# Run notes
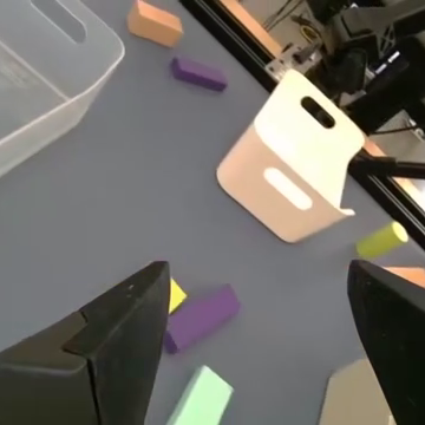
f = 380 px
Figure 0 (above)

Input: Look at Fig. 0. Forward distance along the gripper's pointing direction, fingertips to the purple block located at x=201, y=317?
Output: approximately 16.1 centimetres
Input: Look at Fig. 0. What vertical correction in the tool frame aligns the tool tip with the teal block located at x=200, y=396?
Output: down by 15.0 centimetres
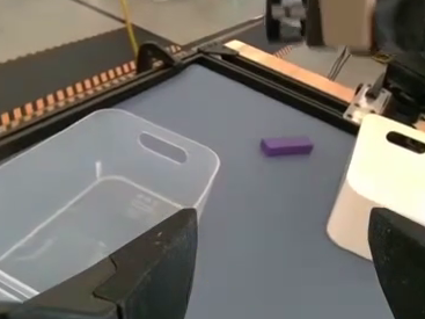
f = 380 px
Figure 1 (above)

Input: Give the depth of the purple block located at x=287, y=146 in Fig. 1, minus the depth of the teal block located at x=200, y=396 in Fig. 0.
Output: 26.4 centimetres
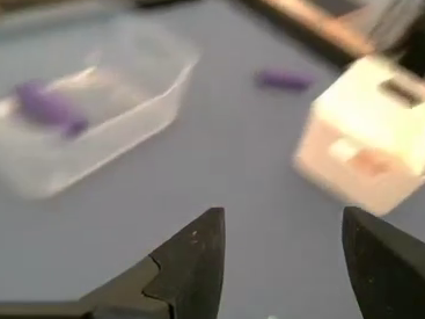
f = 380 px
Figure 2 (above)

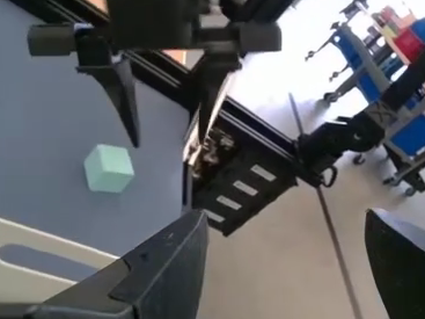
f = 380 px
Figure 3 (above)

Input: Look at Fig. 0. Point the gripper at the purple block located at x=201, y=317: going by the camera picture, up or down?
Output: down
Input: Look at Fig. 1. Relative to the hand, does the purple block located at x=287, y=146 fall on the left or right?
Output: right
